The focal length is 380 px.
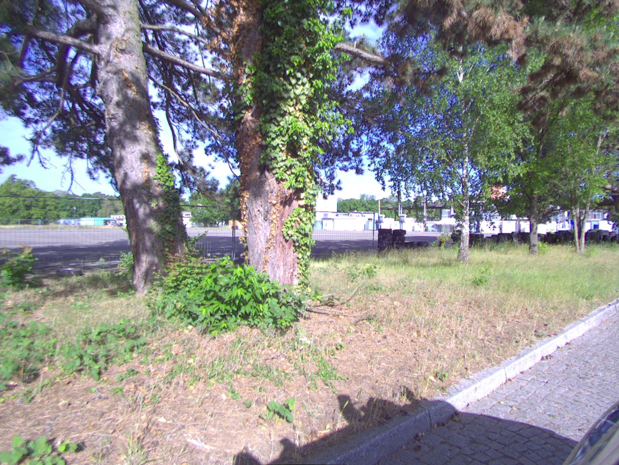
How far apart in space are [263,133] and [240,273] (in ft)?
5.56

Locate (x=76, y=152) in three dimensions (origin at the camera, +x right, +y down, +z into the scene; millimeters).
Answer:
(-6795, -2239, 11057)

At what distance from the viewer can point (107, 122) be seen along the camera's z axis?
5927mm

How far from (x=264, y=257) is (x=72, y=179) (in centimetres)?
942

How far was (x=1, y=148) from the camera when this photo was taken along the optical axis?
11.4 metres

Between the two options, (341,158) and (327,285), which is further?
(341,158)

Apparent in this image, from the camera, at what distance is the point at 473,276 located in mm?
7862

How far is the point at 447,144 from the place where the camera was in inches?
514

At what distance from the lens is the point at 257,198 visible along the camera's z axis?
4.63 metres

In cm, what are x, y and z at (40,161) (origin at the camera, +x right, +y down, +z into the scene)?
(-685, -174, 962)

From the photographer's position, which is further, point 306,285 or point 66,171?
point 66,171

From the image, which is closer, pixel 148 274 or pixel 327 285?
pixel 148 274

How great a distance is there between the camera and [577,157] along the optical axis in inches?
617

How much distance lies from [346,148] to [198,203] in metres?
5.44

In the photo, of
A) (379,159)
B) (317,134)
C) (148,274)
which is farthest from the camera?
(379,159)

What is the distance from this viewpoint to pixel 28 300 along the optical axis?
5.79 metres

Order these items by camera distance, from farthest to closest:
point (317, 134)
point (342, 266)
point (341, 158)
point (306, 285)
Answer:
point (341, 158)
point (342, 266)
point (306, 285)
point (317, 134)

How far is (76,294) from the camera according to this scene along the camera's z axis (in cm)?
654

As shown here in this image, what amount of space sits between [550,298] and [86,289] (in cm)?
831

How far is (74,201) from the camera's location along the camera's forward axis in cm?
1066

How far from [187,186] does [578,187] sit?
1707cm

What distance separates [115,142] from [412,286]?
5705 mm

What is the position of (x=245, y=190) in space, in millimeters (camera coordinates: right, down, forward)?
(-812, -509, 4832)
